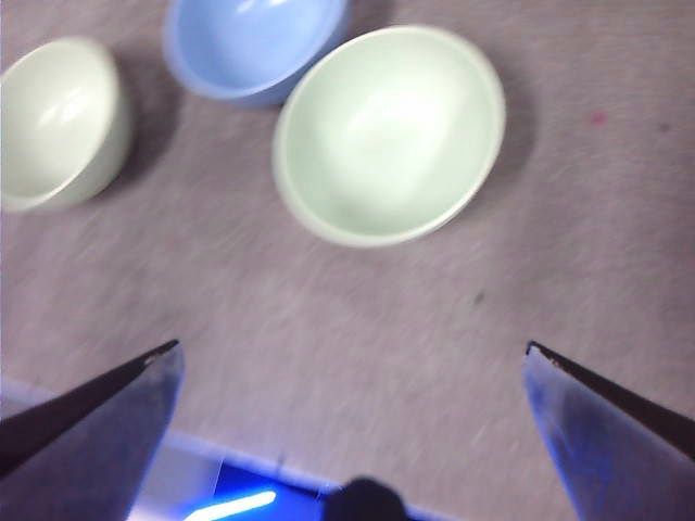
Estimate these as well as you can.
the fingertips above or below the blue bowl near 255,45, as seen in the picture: below
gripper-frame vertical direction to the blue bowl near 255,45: up
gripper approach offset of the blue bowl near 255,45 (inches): 12.5
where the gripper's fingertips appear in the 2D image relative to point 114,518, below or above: above
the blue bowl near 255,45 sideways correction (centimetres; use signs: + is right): -8.0
